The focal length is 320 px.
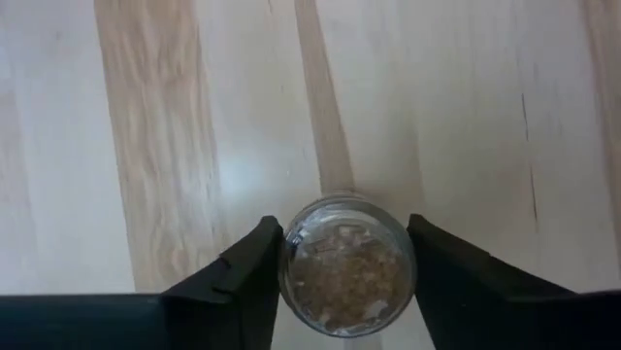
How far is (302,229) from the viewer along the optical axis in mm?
87

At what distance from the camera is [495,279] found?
0.06 metres

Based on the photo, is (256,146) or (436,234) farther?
(256,146)

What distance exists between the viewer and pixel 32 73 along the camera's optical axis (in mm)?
146

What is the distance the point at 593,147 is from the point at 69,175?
0.24 meters

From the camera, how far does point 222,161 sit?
0.14m

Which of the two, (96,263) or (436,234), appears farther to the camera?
(96,263)

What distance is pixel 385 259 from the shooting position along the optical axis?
0.08 m

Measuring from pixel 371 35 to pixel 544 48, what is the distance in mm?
77

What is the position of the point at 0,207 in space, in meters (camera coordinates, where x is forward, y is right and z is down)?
(0.146, -0.147, 0.014)

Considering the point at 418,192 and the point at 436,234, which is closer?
the point at 436,234

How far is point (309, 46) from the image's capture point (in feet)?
0.46

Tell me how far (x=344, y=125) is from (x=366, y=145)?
0.042 ft

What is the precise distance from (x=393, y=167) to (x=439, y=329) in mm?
74

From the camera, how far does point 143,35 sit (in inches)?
5.68

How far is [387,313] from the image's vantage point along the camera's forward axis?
8.5cm

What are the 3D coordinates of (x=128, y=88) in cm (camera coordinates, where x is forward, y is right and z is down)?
(14.5, -8.6, -4.1)
